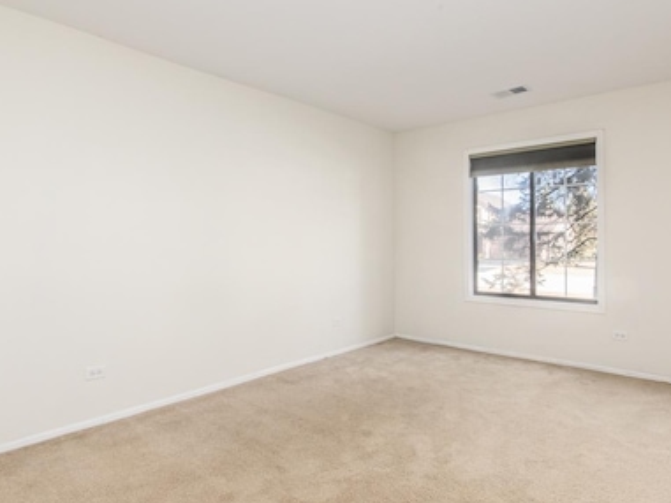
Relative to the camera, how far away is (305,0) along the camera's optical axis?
2.77m

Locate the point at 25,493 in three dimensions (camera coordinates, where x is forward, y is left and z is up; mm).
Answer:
(2329, 1551, -1211)

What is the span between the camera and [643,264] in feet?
13.9

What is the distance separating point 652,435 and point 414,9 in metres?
3.07

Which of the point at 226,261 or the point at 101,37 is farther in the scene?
the point at 226,261

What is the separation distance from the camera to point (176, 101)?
3.69m

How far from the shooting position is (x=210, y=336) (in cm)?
393

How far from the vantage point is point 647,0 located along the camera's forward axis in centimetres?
277

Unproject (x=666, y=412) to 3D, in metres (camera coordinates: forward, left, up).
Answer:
(3.41, -2.38, -1.16)

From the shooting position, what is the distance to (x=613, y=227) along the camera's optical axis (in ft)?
14.4

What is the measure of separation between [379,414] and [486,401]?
2.88 ft

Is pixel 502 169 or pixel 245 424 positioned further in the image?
pixel 502 169

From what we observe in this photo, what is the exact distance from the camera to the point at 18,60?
2865mm

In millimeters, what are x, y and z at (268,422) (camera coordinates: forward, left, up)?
(3256, 467, -1193)

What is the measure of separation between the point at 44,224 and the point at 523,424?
11.2ft

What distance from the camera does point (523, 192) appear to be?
5.07 metres

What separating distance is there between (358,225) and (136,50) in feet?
9.55

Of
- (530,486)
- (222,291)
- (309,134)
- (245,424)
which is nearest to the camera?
(530,486)

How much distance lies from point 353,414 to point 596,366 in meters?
2.58

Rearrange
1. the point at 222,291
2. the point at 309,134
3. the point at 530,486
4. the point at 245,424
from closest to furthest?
1. the point at 530,486
2. the point at 245,424
3. the point at 222,291
4. the point at 309,134

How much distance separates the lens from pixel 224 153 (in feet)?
13.3

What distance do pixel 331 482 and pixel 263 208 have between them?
2604mm

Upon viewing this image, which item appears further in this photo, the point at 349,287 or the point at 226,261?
the point at 349,287
